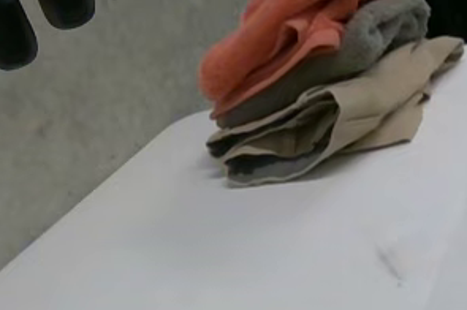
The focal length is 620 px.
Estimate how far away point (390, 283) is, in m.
0.396
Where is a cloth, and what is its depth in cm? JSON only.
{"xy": [295, 19], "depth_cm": 54.9}
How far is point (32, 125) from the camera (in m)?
0.796
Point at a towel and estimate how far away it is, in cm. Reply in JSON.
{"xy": [368, 111], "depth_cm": 54.7}
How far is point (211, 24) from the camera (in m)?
1.106
